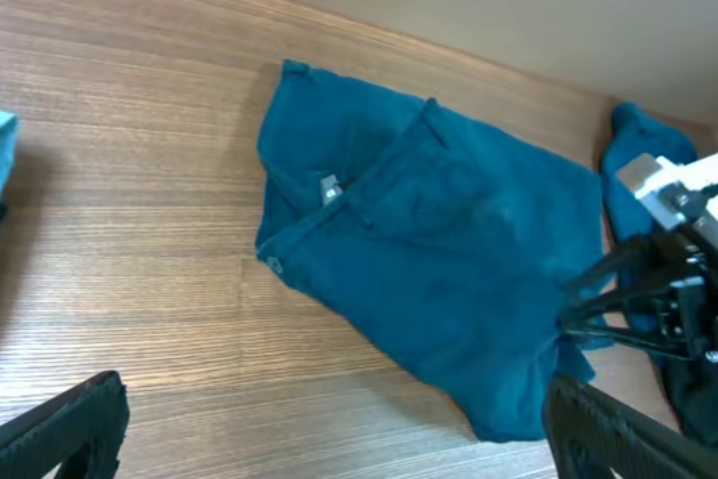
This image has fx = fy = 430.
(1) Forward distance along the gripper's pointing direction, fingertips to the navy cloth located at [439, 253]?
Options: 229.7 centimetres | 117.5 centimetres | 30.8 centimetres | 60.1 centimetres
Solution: 30.8 centimetres
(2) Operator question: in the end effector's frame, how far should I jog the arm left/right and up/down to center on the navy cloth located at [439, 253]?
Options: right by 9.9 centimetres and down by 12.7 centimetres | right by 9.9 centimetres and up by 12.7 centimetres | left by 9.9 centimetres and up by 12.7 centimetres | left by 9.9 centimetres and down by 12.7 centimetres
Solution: right by 9.9 centimetres and down by 12.7 centimetres
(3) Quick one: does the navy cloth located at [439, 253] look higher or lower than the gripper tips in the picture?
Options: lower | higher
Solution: higher
